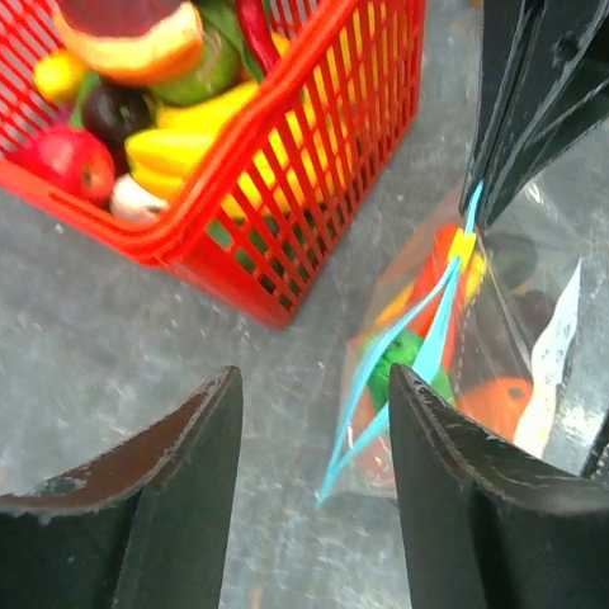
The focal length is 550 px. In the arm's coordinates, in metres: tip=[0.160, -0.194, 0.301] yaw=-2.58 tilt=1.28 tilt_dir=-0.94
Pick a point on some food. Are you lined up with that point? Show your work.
Food: at (64, 155)
Spot straight below the gripper: (414, 474)
Offset right in the picture ≈ -0.273 m
Offset up in the picture ≈ 0.265 m
Picture right, in the arm's axes = (cos(yaw), sin(yaw)) = (cos(-2.58), sin(-2.58)) = (-0.846, -0.533)
Picture up, in the arm's axes = (-sin(yaw), cos(yaw)) = (0.533, -0.846)
Move = offset right × picture right + offset up × picture up = -0.273 × (-0.846, -0.533) + 0.265 × (0.533, -0.846) = (0.372, -0.079) m
Target = tip + move = (0.160, -0.194) + (0.372, -0.079) = (0.532, -0.273) m
Length of the move = √(0.372² + (-0.079)²) = 0.380 m
Lined up (within 0.02 m)? 0.380 ≥ 0.02, so no
